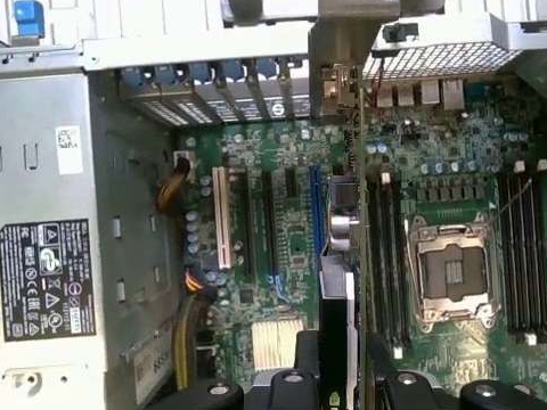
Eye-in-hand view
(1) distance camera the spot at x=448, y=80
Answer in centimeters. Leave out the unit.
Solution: 35.2
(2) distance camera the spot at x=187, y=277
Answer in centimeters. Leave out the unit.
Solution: 36.8
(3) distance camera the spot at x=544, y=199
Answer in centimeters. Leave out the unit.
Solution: 37.7
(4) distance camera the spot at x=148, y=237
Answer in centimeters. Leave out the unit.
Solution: 33.3
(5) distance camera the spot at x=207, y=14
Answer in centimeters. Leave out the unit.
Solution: 41.8
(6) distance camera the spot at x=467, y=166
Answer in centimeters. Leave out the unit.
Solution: 37.5
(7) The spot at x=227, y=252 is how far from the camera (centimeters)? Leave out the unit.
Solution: 38.2
